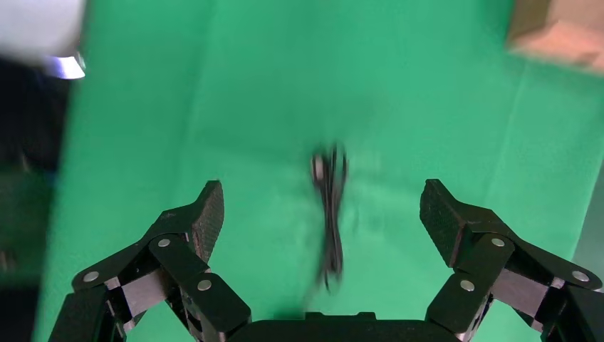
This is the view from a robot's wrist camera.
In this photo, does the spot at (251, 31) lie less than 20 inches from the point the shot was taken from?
yes
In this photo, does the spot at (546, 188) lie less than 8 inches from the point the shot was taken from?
no
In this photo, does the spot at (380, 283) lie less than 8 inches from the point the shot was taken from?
no
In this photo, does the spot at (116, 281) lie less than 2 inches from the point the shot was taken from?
no
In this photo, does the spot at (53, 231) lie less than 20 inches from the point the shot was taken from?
yes
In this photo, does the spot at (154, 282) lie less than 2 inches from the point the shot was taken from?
no
